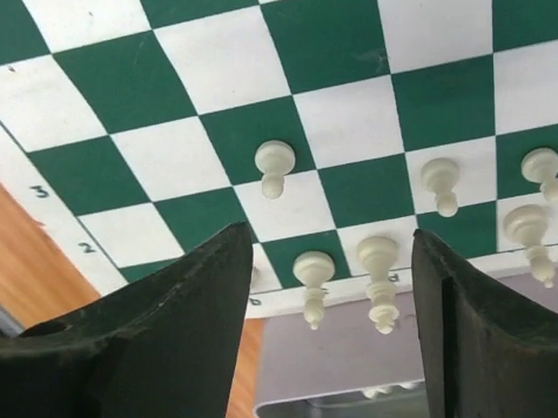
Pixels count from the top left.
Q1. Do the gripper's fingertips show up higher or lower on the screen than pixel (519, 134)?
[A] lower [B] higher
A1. A

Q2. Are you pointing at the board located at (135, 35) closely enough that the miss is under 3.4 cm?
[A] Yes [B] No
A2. B

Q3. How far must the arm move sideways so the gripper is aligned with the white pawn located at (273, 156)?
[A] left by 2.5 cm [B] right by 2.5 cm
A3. A

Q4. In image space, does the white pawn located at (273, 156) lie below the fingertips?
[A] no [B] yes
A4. A

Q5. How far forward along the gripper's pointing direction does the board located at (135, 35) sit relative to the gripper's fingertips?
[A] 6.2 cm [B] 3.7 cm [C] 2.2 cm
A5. A

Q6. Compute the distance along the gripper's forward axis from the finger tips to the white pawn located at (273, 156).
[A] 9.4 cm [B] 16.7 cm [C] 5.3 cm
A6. C

